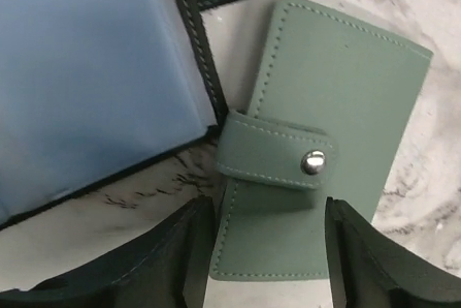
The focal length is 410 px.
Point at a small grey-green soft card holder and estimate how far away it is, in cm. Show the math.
Position in the image: (317, 136)
Edges: (257, 280), (355, 19)
Apparent size = sqrt((355 - 257)**2 + (280 - 19)**2) = 279 px
Actual size ~ 10.5 cm
Depth = focal length * actual size / apparent size = 410 * 10.5 / 279 = 15.4 cm
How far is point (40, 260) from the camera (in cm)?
13.4
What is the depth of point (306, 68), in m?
0.139
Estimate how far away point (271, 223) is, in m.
0.154
